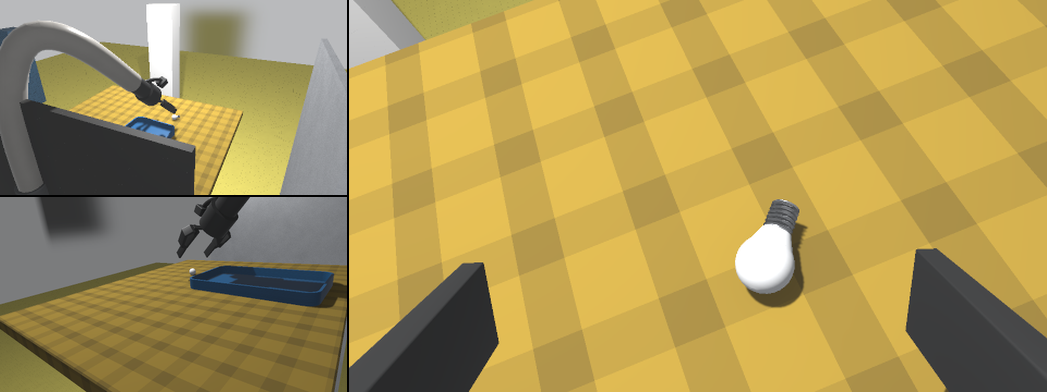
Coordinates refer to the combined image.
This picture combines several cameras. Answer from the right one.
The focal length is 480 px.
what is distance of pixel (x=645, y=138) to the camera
23.3cm
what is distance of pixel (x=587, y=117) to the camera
24.5cm
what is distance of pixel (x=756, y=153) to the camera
22.1cm
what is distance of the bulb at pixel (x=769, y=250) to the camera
17.5cm
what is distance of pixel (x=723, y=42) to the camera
25.5cm
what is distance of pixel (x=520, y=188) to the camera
23.0cm
